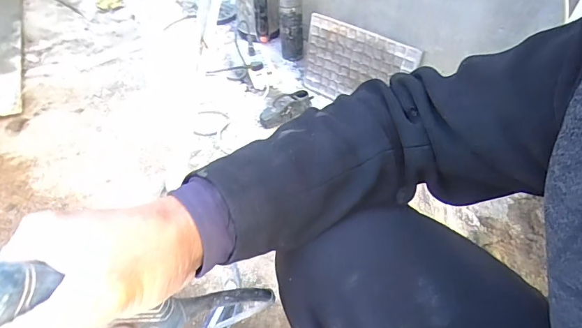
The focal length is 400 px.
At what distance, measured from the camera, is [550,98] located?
0.228m

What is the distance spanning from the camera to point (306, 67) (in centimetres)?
112.7

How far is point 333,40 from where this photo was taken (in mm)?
1019

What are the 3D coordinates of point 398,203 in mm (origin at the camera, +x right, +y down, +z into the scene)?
(92, 34, 339)

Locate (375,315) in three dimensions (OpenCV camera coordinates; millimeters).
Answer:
(66, 117, 307)

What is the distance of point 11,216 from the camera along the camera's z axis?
86.1cm

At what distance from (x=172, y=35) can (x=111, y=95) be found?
1.008ft

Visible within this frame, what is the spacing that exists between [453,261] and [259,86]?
2.869 feet

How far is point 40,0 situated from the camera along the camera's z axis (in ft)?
5.185

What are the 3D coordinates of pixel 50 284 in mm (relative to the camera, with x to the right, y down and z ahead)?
(-117, 59, 193)

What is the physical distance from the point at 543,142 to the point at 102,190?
0.911 metres

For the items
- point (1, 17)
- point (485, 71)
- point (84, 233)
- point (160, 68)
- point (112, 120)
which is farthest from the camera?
point (1, 17)

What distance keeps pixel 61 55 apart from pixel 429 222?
1333 millimetres

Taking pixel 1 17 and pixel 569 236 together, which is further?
pixel 1 17

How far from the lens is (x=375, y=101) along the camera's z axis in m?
0.323

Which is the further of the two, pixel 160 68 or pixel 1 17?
pixel 1 17

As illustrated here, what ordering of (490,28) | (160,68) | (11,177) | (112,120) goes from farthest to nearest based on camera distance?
(160,68)
(112,120)
(11,177)
(490,28)

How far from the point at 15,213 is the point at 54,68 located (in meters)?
0.569

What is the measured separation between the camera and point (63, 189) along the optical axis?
2.994 feet

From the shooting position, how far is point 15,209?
2.861 ft

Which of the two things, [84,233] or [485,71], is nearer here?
[84,233]

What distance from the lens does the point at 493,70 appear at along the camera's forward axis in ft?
0.914

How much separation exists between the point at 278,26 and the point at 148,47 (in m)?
0.436
